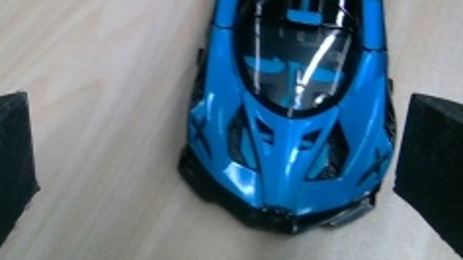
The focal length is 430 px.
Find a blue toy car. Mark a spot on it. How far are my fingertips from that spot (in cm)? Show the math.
Where the fingertips would meet: at (214, 112), depth ≈ 11.4 cm
Blue toy car: at (292, 126), depth ≈ 13.8 cm
Ahead = object depth - fingertip depth = 13.8 - 11.4 = 2.4 cm
Right of the fingertips ≈ 2.8 cm
Down from the fingertips ≈ 0.6 cm
Distance = √(ahead² + right² + down²) = √(2.4² + 2.8² + 0.6²) = 3.7 cm
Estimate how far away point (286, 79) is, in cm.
14.4
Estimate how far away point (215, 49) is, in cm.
15.0
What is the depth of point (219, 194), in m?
0.140
